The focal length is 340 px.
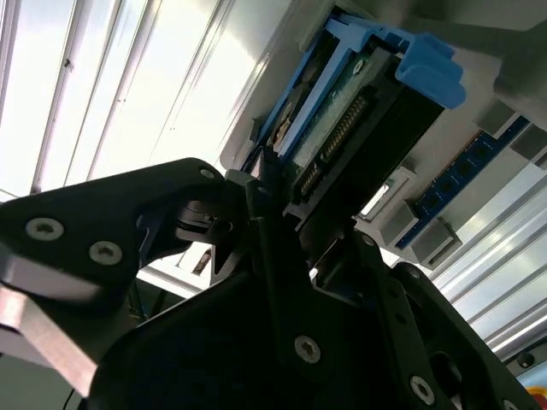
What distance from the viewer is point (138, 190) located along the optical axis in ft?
0.290

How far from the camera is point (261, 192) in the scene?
0.116m

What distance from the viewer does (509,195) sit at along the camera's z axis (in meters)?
0.281

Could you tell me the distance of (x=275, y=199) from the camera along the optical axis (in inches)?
4.72

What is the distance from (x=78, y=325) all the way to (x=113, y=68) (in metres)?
0.226

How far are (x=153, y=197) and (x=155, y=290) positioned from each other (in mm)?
1343

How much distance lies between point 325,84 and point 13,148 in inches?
10.66

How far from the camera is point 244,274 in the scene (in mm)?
85

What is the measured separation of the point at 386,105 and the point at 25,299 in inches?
3.93

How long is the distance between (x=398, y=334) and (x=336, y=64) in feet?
0.333

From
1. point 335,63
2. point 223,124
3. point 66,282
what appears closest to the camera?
point 66,282

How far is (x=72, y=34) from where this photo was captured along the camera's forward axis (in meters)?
0.228

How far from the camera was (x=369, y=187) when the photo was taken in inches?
4.40

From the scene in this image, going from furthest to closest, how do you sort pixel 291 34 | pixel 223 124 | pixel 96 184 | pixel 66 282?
pixel 223 124
pixel 291 34
pixel 96 184
pixel 66 282

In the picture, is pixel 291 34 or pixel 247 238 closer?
pixel 247 238

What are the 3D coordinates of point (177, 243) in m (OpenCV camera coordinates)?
(-0.029, 0.012, 0.105)

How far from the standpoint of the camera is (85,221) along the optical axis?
2.86 inches

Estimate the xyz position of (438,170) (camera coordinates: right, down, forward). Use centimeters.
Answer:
(12.9, -2.6, 26.2)

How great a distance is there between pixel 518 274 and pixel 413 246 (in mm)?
122

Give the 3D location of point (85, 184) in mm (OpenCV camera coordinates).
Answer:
(-45, -5, 82)

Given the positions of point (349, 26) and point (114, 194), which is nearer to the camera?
point (114, 194)

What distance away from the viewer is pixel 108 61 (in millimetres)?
237

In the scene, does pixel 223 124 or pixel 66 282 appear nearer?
pixel 66 282
